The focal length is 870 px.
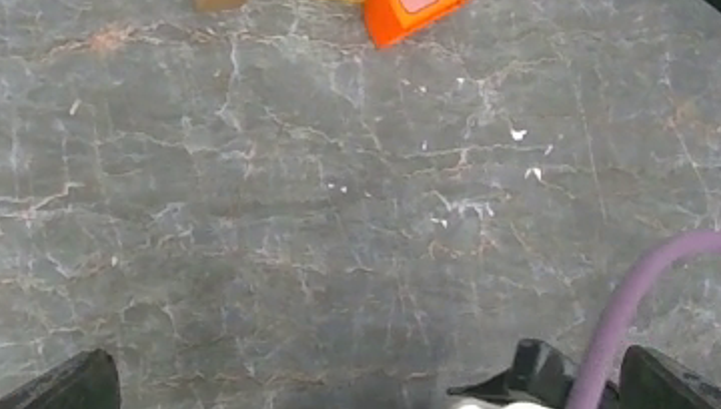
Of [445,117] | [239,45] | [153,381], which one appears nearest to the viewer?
[153,381]

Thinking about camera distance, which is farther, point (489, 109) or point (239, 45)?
point (489, 109)

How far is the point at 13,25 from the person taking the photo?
1.301ft

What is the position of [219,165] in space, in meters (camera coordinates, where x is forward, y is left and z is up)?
(0.423, 0.068, 0.018)

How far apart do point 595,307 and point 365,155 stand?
0.17 meters

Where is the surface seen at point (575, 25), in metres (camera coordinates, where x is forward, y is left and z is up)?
(0.539, -0.133, 0.110)

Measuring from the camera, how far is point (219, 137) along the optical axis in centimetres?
42.6

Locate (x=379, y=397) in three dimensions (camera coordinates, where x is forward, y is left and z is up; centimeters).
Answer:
(43.4, -1.0, -9.8)

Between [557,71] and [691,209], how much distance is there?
12.8cm

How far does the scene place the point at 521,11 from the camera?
0.52 meters

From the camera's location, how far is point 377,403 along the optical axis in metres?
0.43

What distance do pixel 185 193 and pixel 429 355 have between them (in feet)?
0.49

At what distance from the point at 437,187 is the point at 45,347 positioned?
0.22 meters

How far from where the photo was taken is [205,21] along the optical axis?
43.6 centimetres

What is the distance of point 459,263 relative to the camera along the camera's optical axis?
470mm

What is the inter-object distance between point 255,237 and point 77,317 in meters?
0.09

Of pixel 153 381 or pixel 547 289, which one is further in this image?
pixel 547 289

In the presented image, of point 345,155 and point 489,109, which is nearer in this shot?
point 345,155

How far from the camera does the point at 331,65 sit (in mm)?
461

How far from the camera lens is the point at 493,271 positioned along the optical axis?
1.569 ft

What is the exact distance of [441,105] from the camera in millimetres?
485

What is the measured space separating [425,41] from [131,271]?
20.8 centimetres

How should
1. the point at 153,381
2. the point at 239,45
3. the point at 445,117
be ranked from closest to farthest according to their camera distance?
the point at 153,381
the point at 239,45
the point at 445,117
